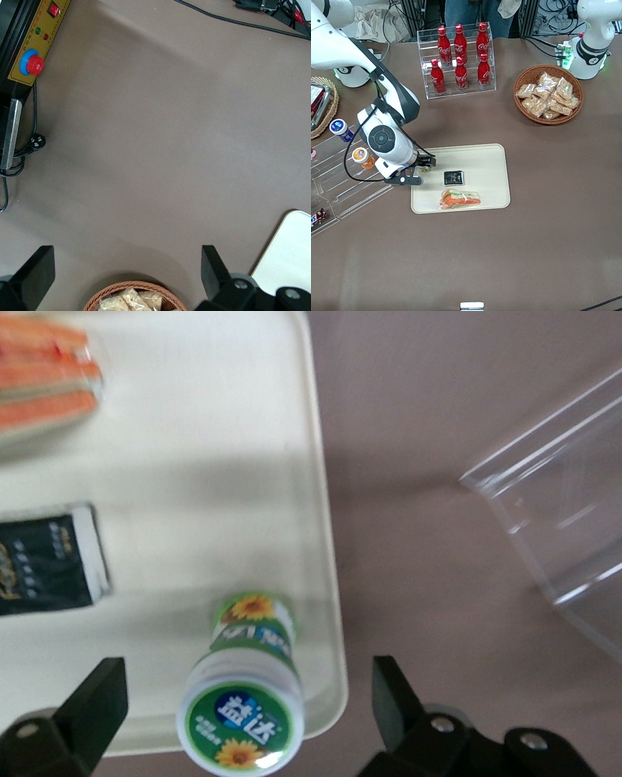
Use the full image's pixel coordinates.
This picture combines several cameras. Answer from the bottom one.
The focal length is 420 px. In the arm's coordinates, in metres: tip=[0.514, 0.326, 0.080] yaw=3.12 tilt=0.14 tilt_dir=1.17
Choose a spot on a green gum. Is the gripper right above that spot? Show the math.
Green gum: at (243, 701)
Spot straight below the gripper: (271, 567)
Offset right in the picture ≈ -0.005 m
Offset up in the picture ≈ -0.025 m
Picture right, in the arm's axes = (cos(yaw), sin(yaw)) = (cos(3.12), sin(3.12)) = (-1.000, 0.022)
Picture up, in the arm's axes = (-sin(yaw), cos(yaw)) = (-0.022, -1.000)
Move = offset right × picture right + offset up × picture up = -0.005 × (-1.000, 0.022) + (-0.025) × (-0.022, -1.000) = (0.006, 0.025) m
New position = tip + move = (0.514, 0.326) + (0.006, 0.025) = (0.520, 0.351) m
Length of the move = √(0.006² + 0.025²) = 0.026 m
Lined up (within 0.02 m)? 0.026 ≥ 0.02, so no
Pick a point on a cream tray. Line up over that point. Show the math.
Cream tray: at (200, 386)
Spot straight below the gripper: (271, 567)
Offset right in the picture ≈ -0.034 m
Offset up in the picture ≈ 0.102 m
Picture right, in the arm's axes = (cos(yaw), sin(yaw)) = (cos(3.12), sin(3.12)) = (-1.000, 0.022)
Picture up, in the arm's axes = (-sin(yaw), cos(yaw)) = (-0.022, -1.000)
Move = offset right × picture right + offset up × picture up = -0.034 × (-1.000, 0.022) + 0.102 × (-0.022, -1.000) = (0.032, -0.103) m
New position = tip + move = (0.514, 0.326) + (0.032, -0.103) = (0.546, 0.223) m
Length of the move = √(0.032² + (-0.103)²) = 0.108 m
Lined up before the move (within 0.02 m)? 0.108 ≥ 0.02, so no
